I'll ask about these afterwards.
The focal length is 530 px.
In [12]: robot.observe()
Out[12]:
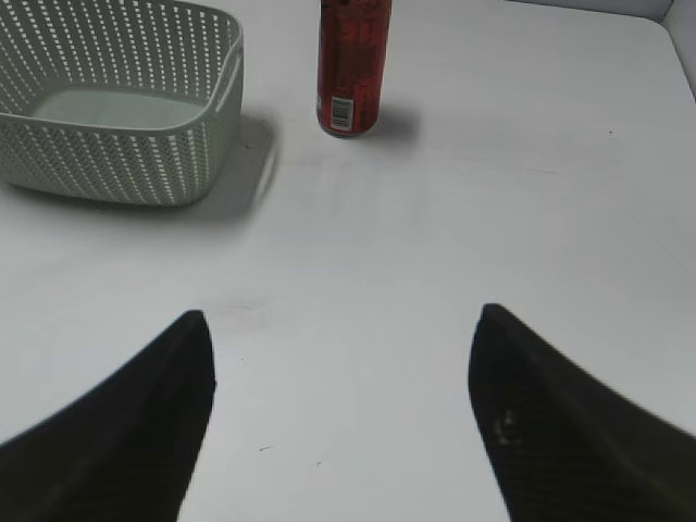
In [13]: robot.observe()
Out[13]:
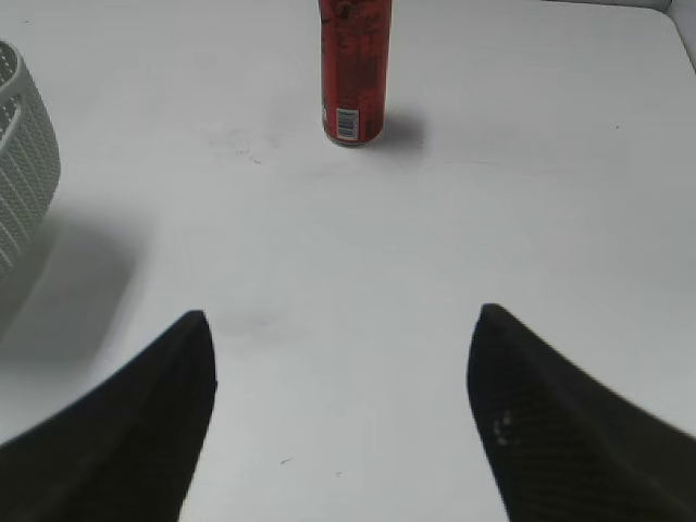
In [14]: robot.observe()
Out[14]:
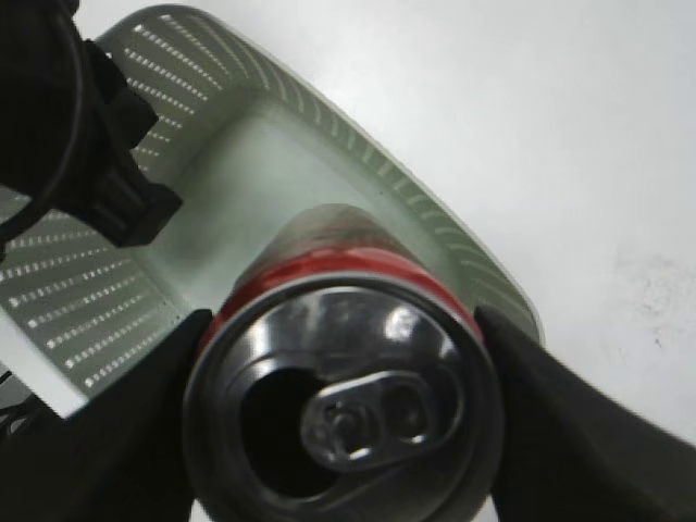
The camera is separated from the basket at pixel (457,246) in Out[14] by twenty-nine centimetres.
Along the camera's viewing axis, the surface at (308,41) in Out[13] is fifty-seven centimetres out.
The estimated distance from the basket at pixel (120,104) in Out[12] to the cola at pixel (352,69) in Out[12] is twenty-two centimetres.
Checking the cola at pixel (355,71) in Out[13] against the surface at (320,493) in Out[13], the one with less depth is the surface at (320,493) in Out[13].
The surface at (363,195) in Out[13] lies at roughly forty-four centimetres from the camera.
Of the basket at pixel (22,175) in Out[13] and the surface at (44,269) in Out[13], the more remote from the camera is the surface at (44,269) in Out[13].
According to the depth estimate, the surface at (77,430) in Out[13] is seven centimetres from the camera.
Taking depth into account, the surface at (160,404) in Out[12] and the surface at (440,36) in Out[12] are fifty-five centimetres apart.
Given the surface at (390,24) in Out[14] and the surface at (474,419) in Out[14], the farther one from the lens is the surface at (390,24) in Out[14].
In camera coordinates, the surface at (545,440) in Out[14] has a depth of eight centimetres.
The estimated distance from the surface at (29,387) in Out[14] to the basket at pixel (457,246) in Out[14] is twenty-six centimetres.
